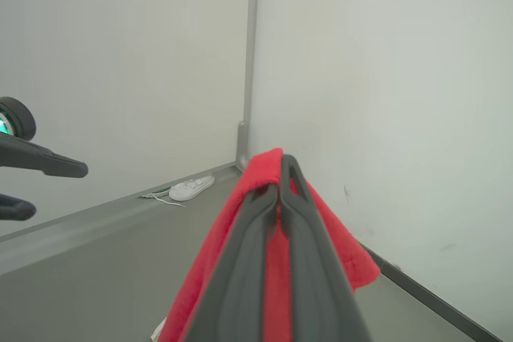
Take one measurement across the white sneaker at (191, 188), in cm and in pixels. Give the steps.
True size ~ 16.8 cm
Edges: (170, 196), (213, 181)
Apparent size = sqrt((213 - 170)**2 + (196 - 181)**2) = 46 px
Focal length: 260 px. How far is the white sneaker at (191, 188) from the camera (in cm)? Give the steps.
Depth = focal length * true size / apparent size = 260 * 16.8 / 46 = 95.0 cm
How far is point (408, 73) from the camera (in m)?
0.52
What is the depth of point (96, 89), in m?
0.60
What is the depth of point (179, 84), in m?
0.73
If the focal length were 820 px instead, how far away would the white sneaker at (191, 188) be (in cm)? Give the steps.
Depth = focal length * true size / apparent size = 820 * 16.8 / 46 = 299.5 cm
